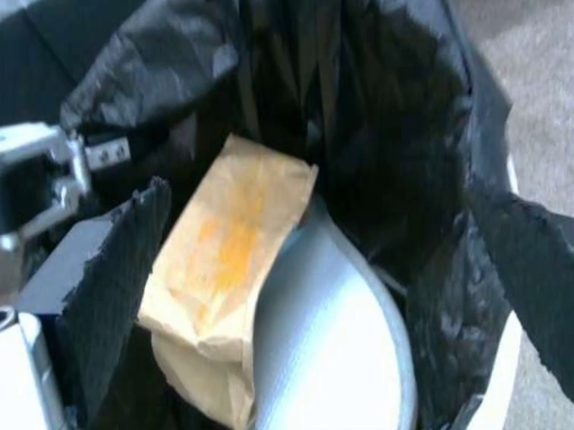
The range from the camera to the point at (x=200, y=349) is 219 mm.
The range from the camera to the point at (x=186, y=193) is 288 mm.
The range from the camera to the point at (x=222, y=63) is 242 mm.
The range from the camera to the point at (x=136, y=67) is 233 mm.
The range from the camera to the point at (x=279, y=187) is 273 mm.
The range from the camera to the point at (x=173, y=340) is 231 mm.
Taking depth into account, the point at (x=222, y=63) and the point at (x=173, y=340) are 137 mm apart.
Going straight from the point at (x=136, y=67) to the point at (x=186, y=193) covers 81 mm.
